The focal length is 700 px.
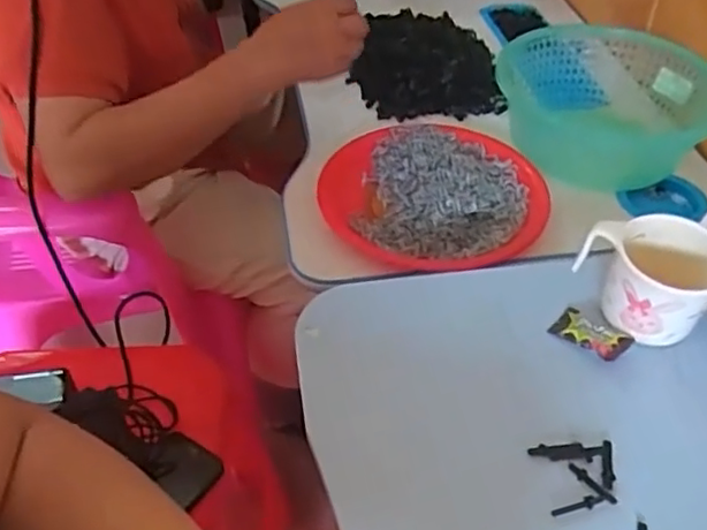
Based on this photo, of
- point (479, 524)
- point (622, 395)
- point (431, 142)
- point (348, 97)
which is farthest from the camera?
point (348, 97)

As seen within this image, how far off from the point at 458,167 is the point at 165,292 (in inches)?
17.82

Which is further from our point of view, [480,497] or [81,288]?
[81,288]

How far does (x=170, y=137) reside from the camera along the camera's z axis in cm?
74.3

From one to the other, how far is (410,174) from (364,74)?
0.232 m

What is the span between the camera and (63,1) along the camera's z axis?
2.813ft

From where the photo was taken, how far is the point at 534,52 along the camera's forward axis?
2.746 ft

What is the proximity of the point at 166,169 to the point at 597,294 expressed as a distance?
18.97 inches

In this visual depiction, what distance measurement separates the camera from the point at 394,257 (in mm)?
659

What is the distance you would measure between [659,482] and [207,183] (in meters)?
0.728

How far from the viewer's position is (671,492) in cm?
44.3

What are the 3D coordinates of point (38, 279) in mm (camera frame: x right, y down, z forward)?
(-491, 22, 1101)

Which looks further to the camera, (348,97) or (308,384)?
(348,97)

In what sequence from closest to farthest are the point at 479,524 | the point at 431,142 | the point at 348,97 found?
the point at 479,524 → the point at 431,142 → the point at 348,97

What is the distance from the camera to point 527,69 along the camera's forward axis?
2.789 ft

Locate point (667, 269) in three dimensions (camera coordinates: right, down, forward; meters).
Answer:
(0.240, 0.003, 0.536)

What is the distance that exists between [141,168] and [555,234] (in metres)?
0.445

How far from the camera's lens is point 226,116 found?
0.738m

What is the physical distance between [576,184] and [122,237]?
521 mm

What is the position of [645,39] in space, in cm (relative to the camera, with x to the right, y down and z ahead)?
(34.8, -26.9, 83.6)

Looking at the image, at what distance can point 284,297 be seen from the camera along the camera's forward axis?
942mm

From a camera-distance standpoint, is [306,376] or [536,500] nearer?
[536,500]

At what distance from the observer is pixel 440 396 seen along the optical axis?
0.489 metres
